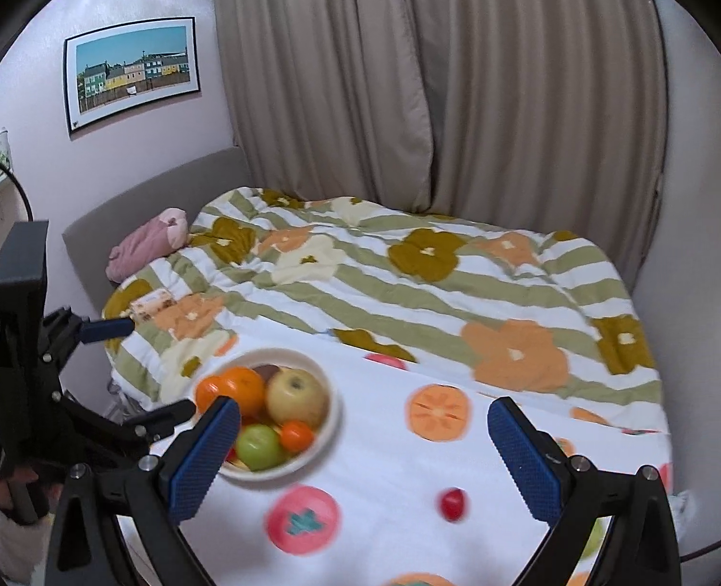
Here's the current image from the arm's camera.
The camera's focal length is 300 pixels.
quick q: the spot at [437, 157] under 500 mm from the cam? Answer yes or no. no
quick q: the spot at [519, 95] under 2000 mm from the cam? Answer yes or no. yes
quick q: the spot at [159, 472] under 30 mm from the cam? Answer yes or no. no
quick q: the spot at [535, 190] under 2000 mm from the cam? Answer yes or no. yes
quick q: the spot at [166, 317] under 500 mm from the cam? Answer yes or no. no
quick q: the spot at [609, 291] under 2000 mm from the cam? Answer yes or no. yes
